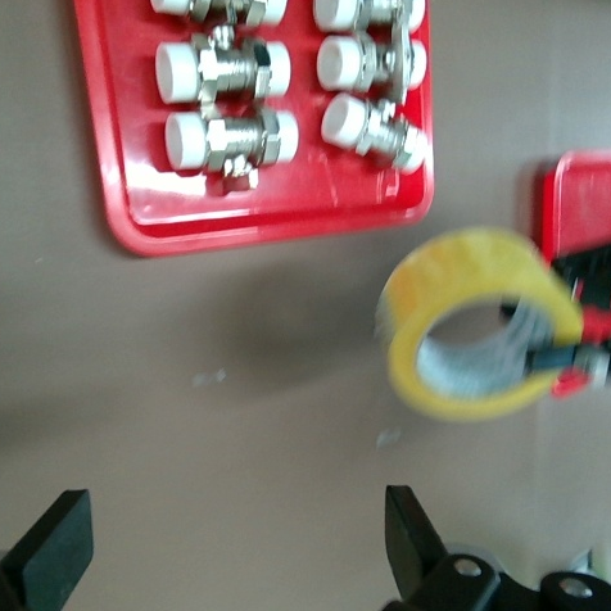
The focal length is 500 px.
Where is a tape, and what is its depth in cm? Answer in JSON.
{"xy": [478, 380], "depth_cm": 35.8}
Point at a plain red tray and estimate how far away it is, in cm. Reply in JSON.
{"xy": [161, 212], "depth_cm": 40.8}
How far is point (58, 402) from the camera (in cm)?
39.0
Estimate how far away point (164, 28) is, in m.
0.388
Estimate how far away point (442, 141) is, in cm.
55.4
